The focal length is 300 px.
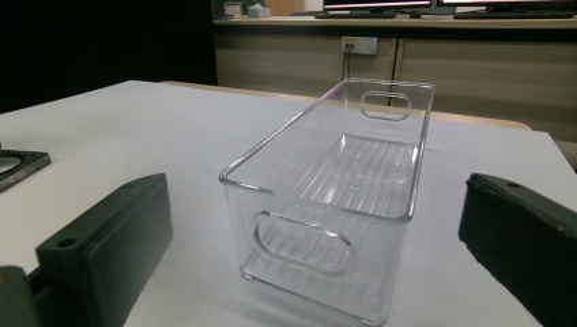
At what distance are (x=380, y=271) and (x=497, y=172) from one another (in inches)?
9.32

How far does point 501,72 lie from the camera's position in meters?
1.286

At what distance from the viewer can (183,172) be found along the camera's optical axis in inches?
12.33

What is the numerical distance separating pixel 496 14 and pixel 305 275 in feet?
5.542

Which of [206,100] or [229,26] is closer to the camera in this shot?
[206,100]

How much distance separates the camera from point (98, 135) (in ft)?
1.341

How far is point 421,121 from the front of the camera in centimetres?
33.8

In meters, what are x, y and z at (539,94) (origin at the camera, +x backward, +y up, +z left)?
(-1.265, 0.293, -1.084)

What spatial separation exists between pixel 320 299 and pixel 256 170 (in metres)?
0.087

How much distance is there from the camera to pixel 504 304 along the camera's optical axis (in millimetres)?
172

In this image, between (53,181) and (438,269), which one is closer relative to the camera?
(438,269)

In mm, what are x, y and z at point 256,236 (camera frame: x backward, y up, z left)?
(-165, -41, 17)

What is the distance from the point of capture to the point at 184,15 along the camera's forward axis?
138.9 cm

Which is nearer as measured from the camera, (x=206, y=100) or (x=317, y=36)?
(x=206, y=100)

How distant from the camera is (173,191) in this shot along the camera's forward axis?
28.3cm

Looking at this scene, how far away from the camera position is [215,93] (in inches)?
22.99

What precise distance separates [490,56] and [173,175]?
1.467 metres
